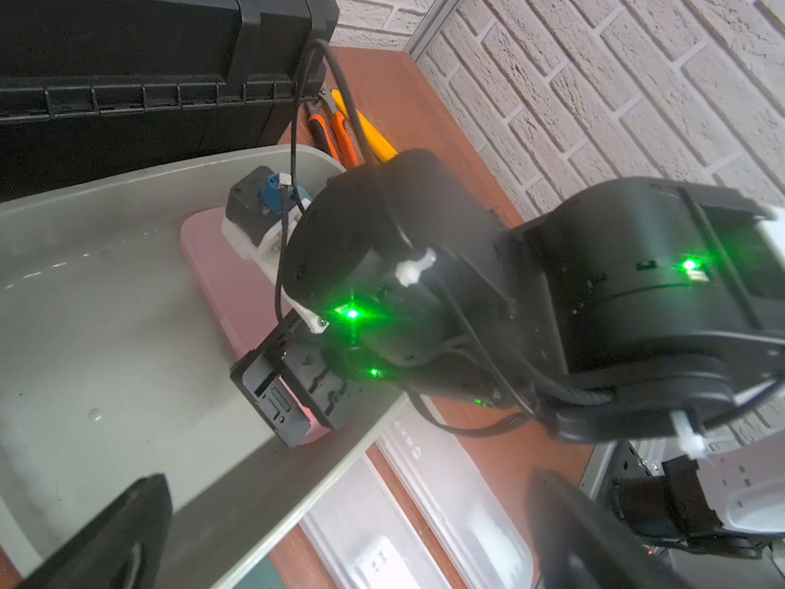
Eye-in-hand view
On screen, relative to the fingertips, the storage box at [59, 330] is higher.
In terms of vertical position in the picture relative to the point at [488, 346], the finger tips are further down.
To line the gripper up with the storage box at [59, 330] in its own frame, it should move 20.6 cm left and 7.1 cm down.
